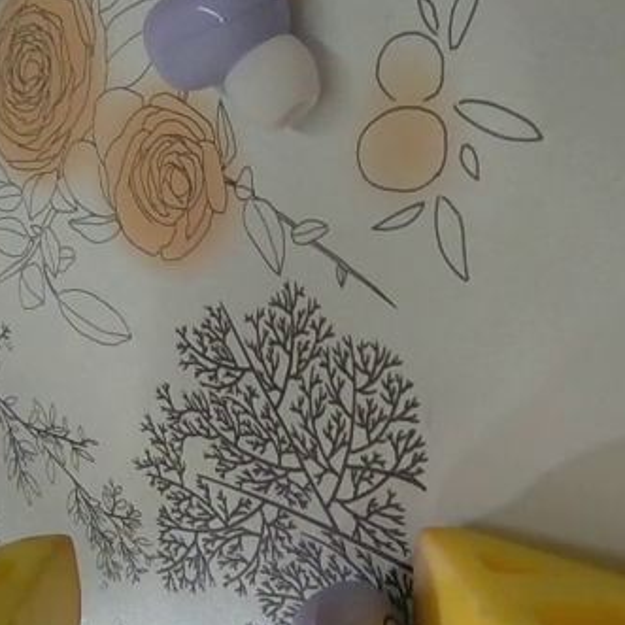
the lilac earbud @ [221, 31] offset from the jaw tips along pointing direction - 0.032 m
